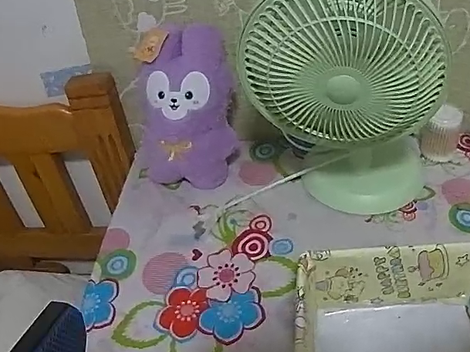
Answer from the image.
1. Is the purple plush narrow enough to grasp if the fingers open to 2 inches?
no
2. To get to the purple plush in this view, which way must the green desk fan slide, left or right?
left
3. Moving the purple plush so it sits at the green desk fan: farther from the camera, or closer to the camera?
closer
